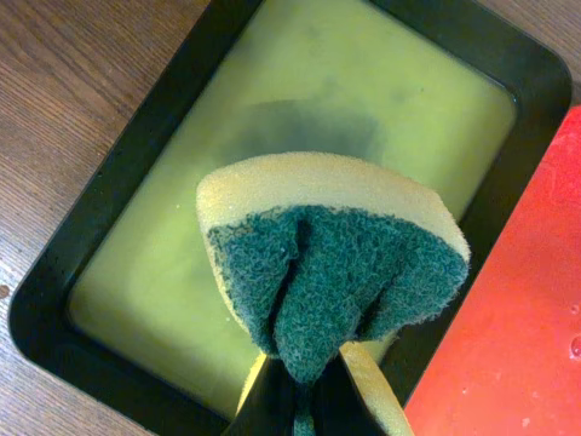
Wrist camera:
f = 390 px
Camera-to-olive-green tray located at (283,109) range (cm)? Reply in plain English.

As far as I can tell, the olive-green tray located at (283,109) is 23.7 centimeters from the camera.

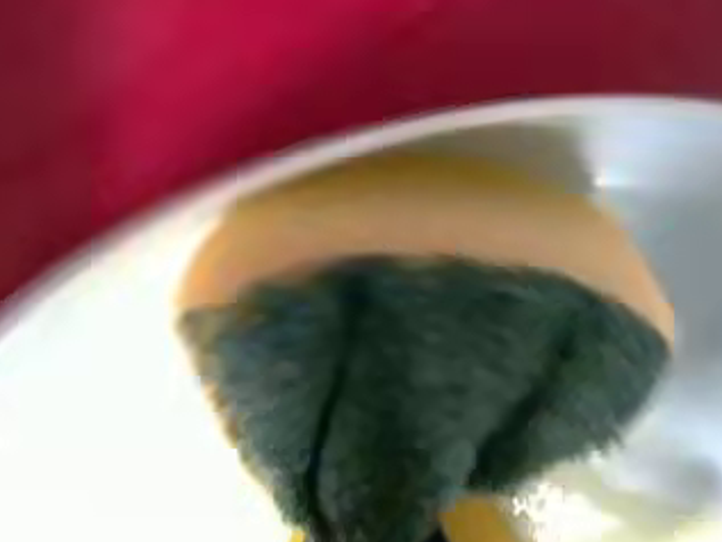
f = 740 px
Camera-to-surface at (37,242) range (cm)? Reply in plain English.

As far as I can tell, the surface at (37,242) is 9.8 centimeters from the camera.

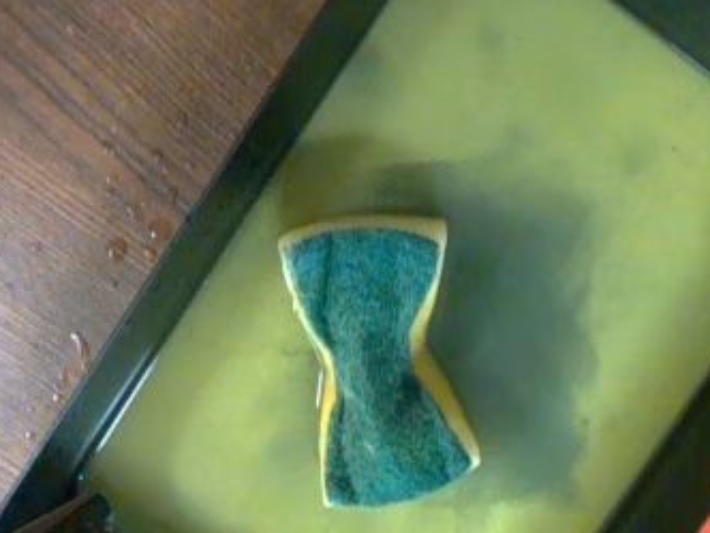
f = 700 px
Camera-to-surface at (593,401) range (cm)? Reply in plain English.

As far as I can tell, the surface at (593,401) is 24.6 centimeters from the camera.

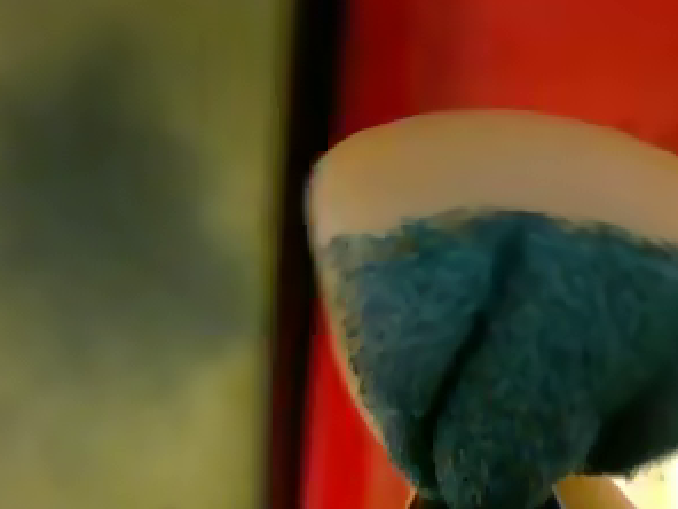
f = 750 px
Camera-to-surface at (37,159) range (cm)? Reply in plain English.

As far as I can tell, the surface at (37,159) is 26.7 centimeters from the camera.

